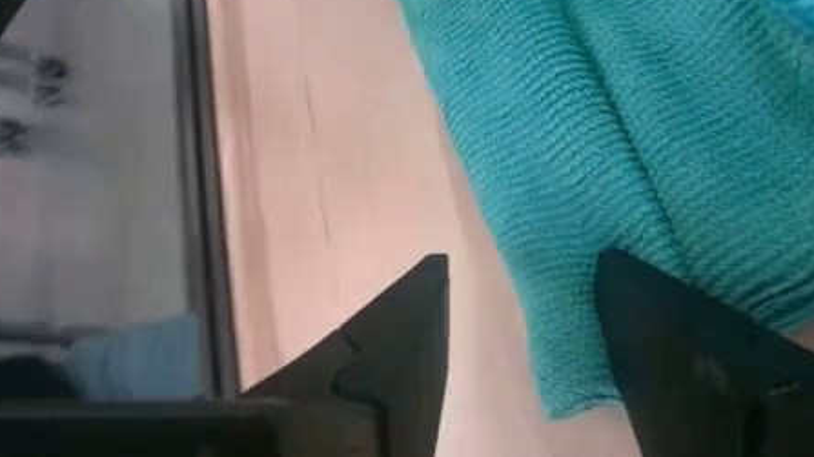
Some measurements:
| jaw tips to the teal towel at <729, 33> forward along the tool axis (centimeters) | 1.0 |
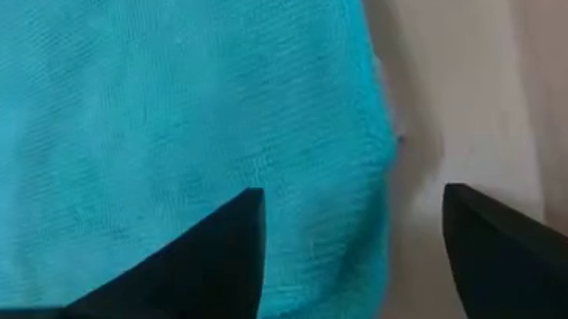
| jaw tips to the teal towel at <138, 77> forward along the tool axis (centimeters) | 5.2 |
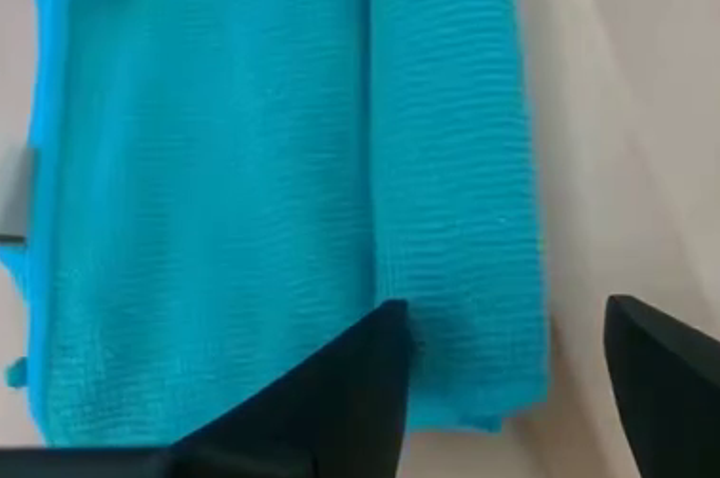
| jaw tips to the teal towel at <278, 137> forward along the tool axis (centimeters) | 2.9 |
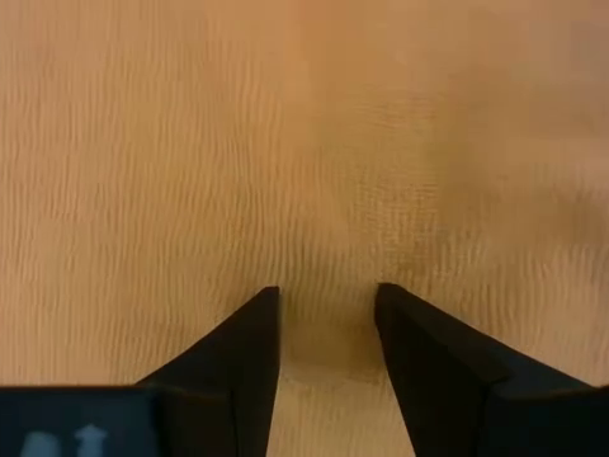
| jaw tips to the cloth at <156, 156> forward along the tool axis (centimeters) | 1.5 |
